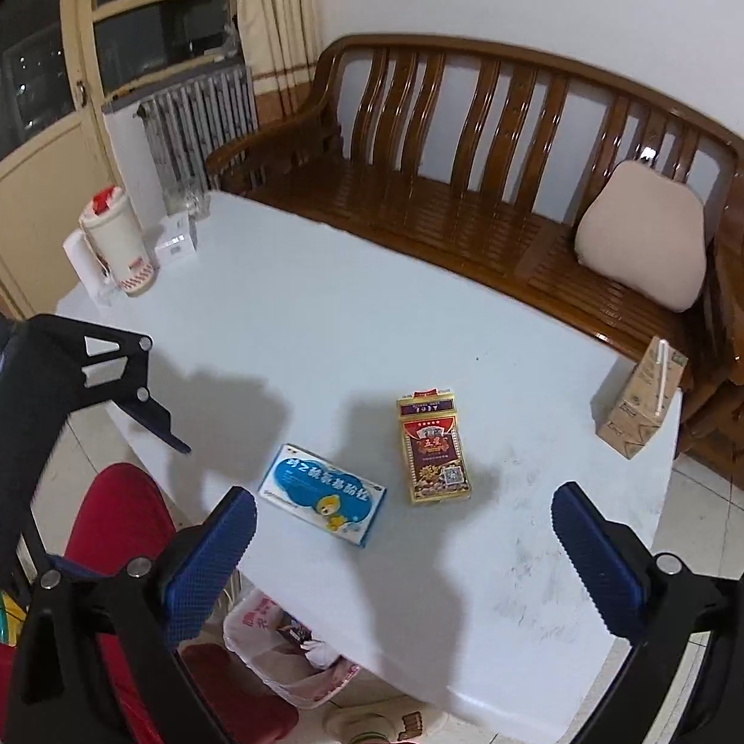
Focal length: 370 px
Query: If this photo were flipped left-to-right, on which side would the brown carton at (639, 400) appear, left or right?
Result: left
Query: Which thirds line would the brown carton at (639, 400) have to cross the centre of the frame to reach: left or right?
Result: left
